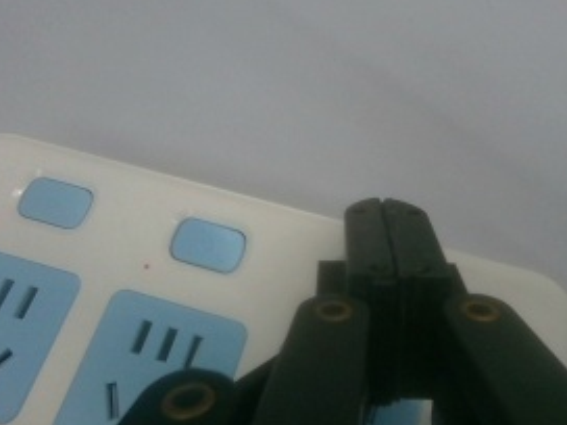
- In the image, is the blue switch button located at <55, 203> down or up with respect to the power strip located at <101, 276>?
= up
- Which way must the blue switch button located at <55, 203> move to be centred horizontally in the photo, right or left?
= right
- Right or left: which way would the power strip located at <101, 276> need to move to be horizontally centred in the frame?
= right
